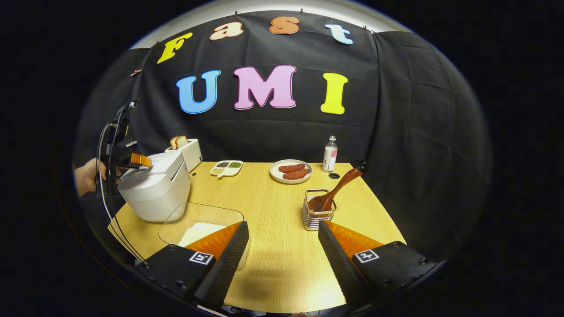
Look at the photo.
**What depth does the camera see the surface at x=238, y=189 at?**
21.8 inches

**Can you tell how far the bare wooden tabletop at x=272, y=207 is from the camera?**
18.1 inches

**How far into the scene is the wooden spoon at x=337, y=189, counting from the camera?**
13.7 inches

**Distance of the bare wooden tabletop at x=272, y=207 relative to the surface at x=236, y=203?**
5.3 inches

